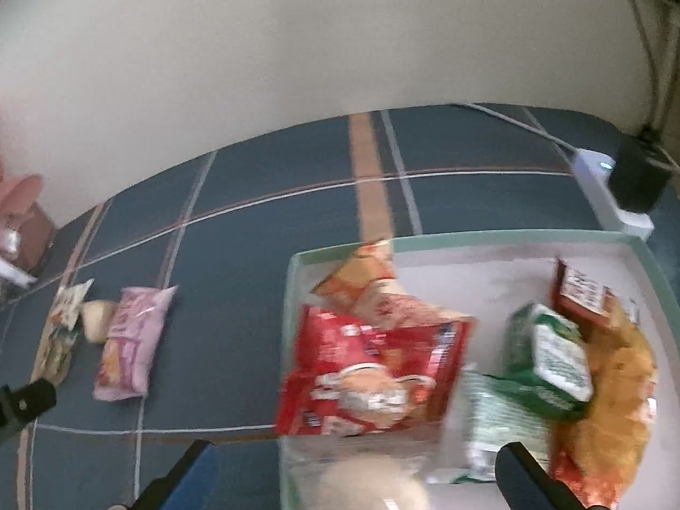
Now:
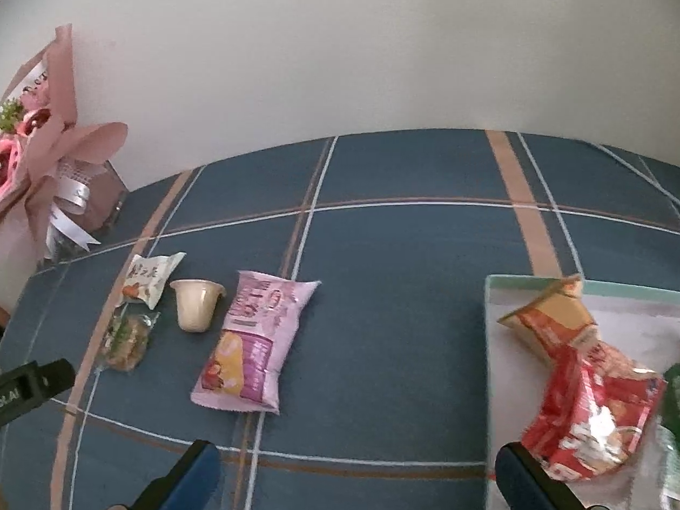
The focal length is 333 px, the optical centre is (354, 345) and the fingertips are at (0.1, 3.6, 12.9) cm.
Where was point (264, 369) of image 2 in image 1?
[133, 363]
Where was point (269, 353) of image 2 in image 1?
[136, 350]
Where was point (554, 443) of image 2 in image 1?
[310, 396]
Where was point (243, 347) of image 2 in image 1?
[118, 348]
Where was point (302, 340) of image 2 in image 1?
[168, 336]
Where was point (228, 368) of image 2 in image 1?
[110, 367]
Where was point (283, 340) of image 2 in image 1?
[149, 338]
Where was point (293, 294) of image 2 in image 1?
[154, 300]
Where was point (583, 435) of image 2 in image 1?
[335, 386]
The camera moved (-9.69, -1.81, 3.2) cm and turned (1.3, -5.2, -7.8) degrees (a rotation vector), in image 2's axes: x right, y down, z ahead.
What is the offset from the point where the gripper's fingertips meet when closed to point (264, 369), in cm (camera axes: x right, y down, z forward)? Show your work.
Match in image 1: (133, 363)
Lens distortion: too large to triangulate
Depth ≈ 19.8 cm
Right of the camera ≈ -5.5 cm
Down from the camera ≈ 1.5 cm
From the fingertips = (right, down, depth) − fingertips = (-5.5, 1.5, 19.8) − (0.1, 3.6, 12.9) = (-5.6, -2.1, 6.9) cm
Is that point where the fingertips would close? no
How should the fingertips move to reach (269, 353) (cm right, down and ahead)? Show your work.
Match in image 1: (136, 350)
Lens distortion: too large to triangulate
Depth ≈ 20.2 cm
Right of the camera = (x − centre x) × depth / focal length = (269 − 354) × 20.2 / 333 = -5.2 cm
Down from the camera = (y − centre y) × depth / focal length = (353 − 345) × 20.2 / 333 = 0.5 cm
From the fingertips = (right, down, depth) − fingertips = (-5.2, 0.5, 20.2) − (0.1, 3.6, 12.9) = (-5.3, -3.1, 7.3) cm
Is that point where the fingertips would close? no
